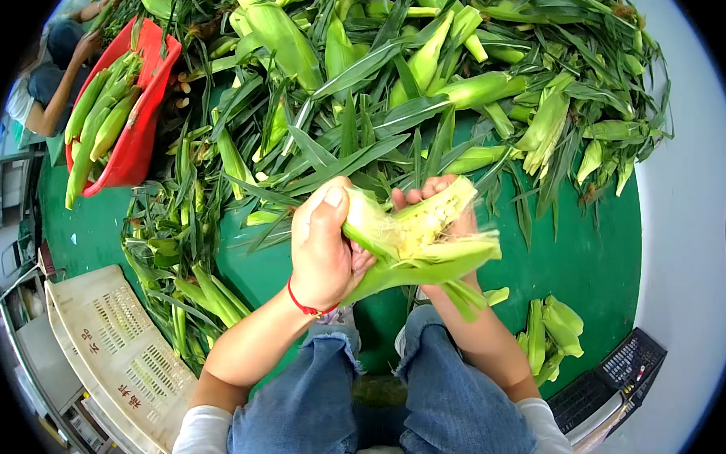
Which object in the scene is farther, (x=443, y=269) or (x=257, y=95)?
(x=257, y=95)

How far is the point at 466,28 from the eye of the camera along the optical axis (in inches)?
11.91

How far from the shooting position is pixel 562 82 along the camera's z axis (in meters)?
0.315

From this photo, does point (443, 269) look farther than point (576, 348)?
No

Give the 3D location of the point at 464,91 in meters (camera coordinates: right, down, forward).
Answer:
(0.177, -0.238, 0.367)

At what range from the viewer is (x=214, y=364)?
22.4cm

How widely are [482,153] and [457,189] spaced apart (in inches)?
12.59

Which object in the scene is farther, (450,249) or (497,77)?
(497,77)

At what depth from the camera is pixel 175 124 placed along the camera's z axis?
43.5 cm

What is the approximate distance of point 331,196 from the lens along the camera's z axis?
6.44 inches

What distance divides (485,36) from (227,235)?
2.330 ft

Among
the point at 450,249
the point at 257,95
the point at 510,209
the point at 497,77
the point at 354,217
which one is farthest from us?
the point at 510,209

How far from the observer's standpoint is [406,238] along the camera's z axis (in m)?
0.213

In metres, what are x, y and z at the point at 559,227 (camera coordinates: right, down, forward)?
(0.525, 0.000, 0.515)

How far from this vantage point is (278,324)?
0.213 m

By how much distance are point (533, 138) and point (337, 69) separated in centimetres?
39.7

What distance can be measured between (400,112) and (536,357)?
0.697 meters

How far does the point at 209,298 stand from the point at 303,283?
445 mm

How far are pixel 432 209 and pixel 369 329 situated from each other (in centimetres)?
45.2

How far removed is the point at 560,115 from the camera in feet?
1.129

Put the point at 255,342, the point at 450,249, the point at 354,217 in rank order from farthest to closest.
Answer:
1. the point at 255,342
2. the point at 450,249
3. the point at 354,217

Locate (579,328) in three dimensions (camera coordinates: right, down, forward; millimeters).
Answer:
(672, 313, 503)

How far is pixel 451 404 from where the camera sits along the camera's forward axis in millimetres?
194
